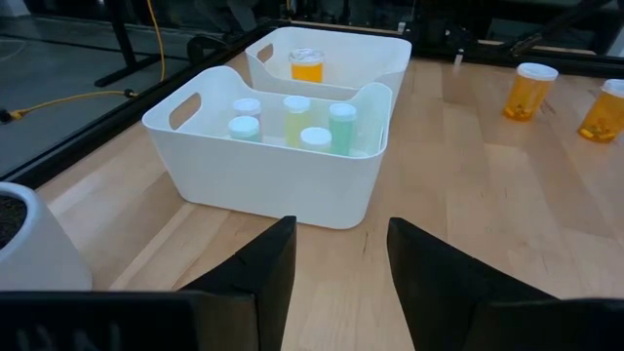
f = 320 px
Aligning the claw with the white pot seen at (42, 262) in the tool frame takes 16.0 cm left and 4.7 cm down.
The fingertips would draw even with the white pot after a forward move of 4.9 cm.
